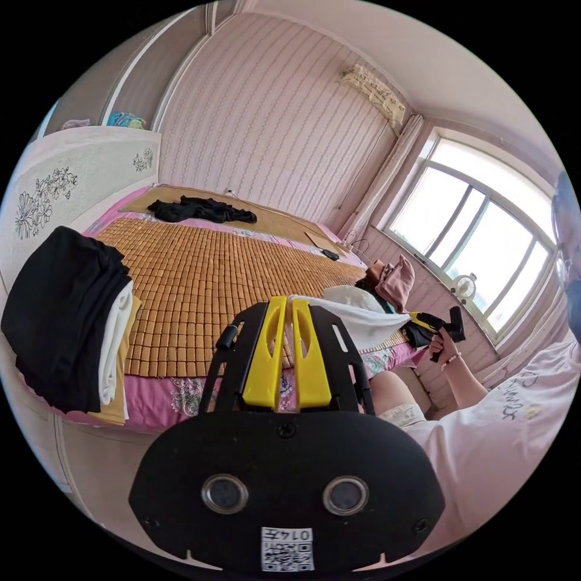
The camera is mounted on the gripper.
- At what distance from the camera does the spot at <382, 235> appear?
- Roughly 201.7 centimeters from the viewpoint.
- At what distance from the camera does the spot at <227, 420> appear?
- Roughly 4.7 centimeters from the viewpoint.
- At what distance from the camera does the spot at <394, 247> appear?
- Roughly 186.2 centimeters from the viewpoint.
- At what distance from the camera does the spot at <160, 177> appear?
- Roughly 120.2 centimeters from the viewpoint.
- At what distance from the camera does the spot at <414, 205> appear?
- Roughly 173.0 centimeters from the viewpoint.
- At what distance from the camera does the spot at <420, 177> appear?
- Roughly 156.1 centimeters from the viewpoint.
